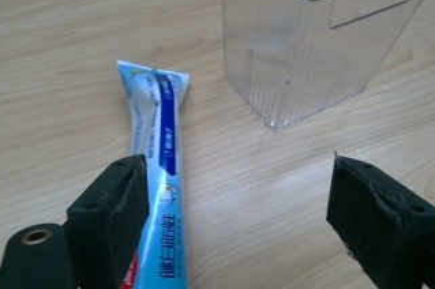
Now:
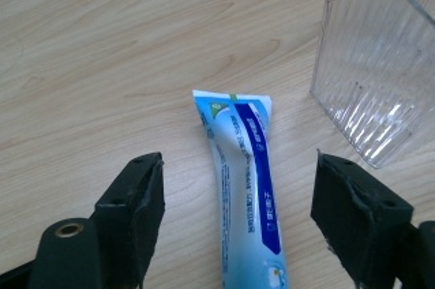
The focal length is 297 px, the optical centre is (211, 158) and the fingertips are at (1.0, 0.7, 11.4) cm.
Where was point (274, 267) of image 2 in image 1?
[167, 184]
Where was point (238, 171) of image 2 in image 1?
[148, 119]
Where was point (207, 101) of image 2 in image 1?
[129, 68]
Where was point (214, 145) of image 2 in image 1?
[132, 104]
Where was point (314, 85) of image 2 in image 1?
[225, 67]
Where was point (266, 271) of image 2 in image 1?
[159, 187]
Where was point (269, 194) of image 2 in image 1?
[170, 130]
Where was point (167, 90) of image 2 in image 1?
[98, 69]
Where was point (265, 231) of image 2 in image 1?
[162, 156]
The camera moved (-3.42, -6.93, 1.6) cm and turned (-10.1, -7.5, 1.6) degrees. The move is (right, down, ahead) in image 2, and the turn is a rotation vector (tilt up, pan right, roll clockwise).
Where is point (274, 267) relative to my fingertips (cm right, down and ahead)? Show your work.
Match in image 1: (167, 184)
Lens distortion: small
Without the rotation = (167, 184) rotated by (10.1, 7.5, -1.6) degrees = (206, 132)
Shift in y = 132 − 267 = -135 px
Pixels from centre = 132 − 158 = -26 px
Depth = (focal length × move down − pixels from centre × move ahead) ÷ shift = (297 × (-6.93) − (-26) × 1.6) ÷ (-135) = (-2058.21 − (-41.6)) ÷ (-135) = -2016.61 ÷ (-135) = 14.9 cm
Right of the camera = (x − centre x) × depth ÷ focal length = (274 − 211) × 14.9 ÷ 297 = 3.2 cm
Down from the camera = (y − centre y) × depth ÷ focal length = (267 − 158) × 14.9 ÷ 297 = 5.5 cm
From the fingertips = (right, down, depth) − fingertips = (3.2, 5.5, 14.9) − (1.0, 0.7, 11.4) = (2.2, 4.8, 3.5) cm
If I closed now, would that point be between the fingertips? no
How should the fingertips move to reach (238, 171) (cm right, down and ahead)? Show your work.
Match in image 1: (148, 119)
Lens distortion: small
Without the rotation = (148, 119) rotated by (10.1, 7.5, -1.6) degrees = (184, 66)
Shift in y = 66 − 171 = -105 px
Pixels from centre = 66 − 158 = -92 px
Depth = (focal length × move down − pixels from centre × move ahead) ÷ shift = (297 × (-6.93) − (-92) × 1.6) ÷ (-105) = (-2058.21 − (-147.2)) ÷ (-105) = -1911.01 ÷ (-105) = 18.2 cm
Right of the camera = (x − centre x) × depth ÷ focal length = (238 − 211) × 18.2 ÷ 297 = 1.7 cm
Down from the camera = (y − centre y) × depth ÷ focal length = (171 − 158) × 18.2 ÷ 297 = 0.8 cm
From the fingertips = (right, down, depth) − fingertips = (1.7, 0.8, 18.2) − (1.0, 0.7, 11.4) = (0.7, 0.1, 6.8) cm
If I closed now, would that point be between the fingertips? no
